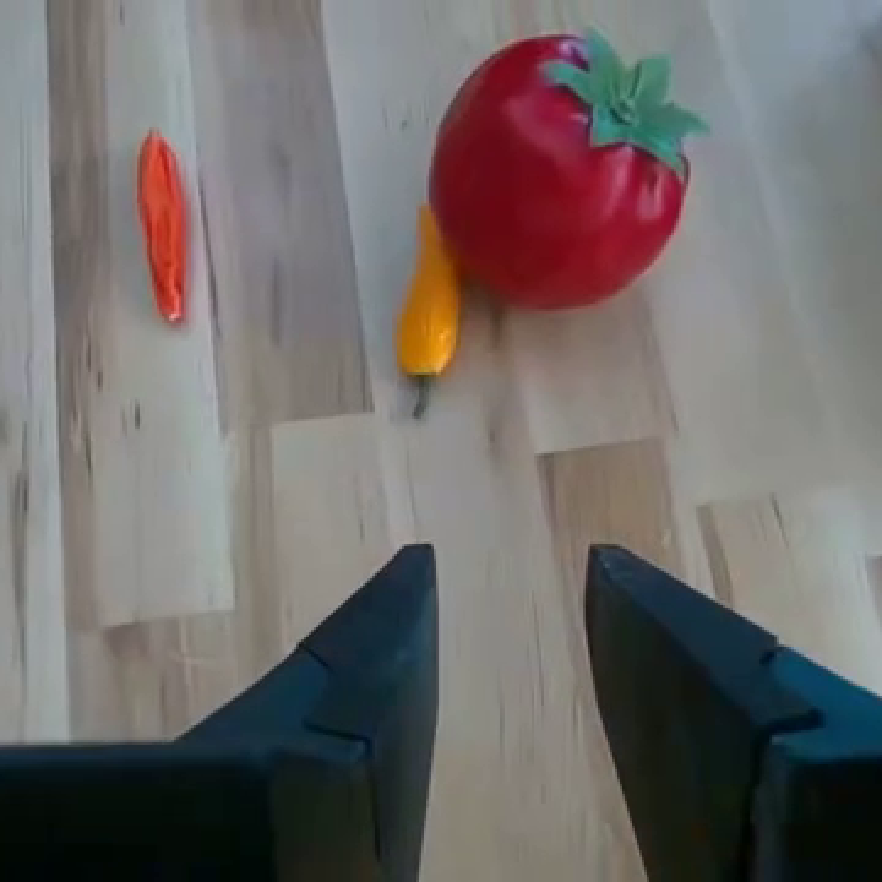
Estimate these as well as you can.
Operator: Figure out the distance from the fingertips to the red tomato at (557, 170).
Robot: Something like 4.5 inches.
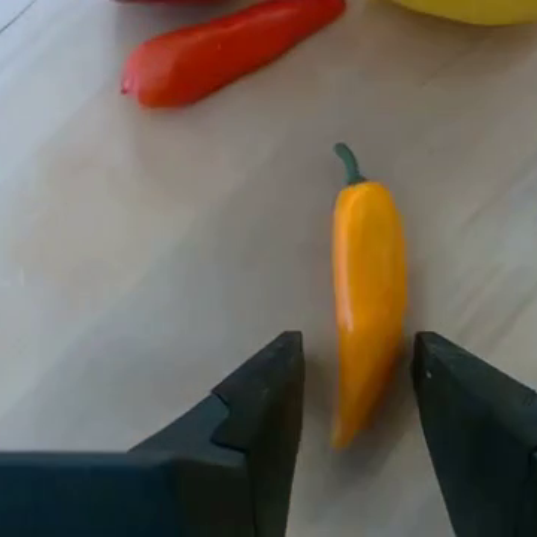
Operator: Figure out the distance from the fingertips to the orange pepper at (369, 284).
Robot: Something like 0.7 inches.
